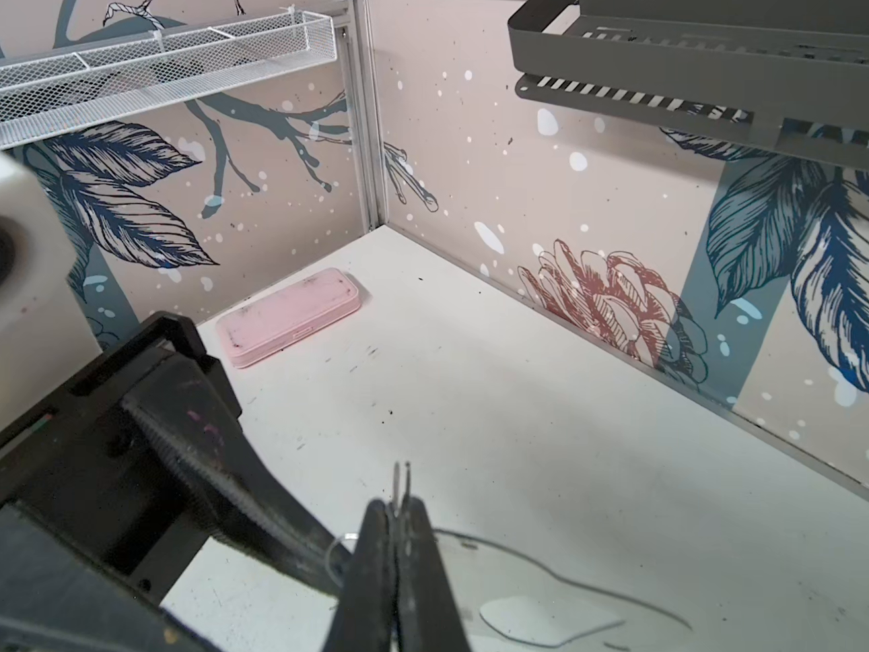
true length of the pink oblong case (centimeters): 21
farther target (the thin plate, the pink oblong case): pink oblong case
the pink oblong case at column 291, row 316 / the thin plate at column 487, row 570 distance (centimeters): 39
